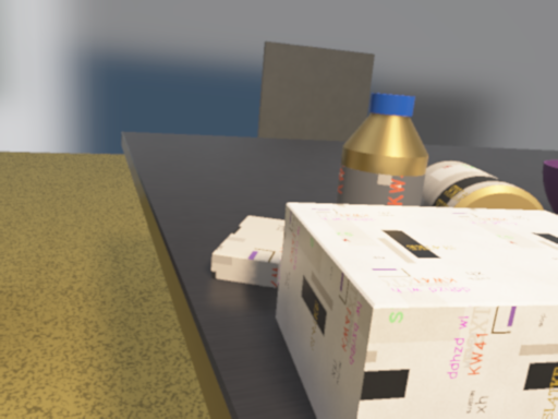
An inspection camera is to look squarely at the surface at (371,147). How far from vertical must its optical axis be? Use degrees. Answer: 56
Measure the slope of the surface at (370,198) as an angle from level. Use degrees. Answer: 90
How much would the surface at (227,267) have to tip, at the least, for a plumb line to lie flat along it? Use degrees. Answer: 0
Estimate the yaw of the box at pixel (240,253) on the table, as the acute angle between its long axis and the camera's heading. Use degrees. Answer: 9
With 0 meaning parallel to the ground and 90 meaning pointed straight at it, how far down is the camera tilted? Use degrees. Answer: 15
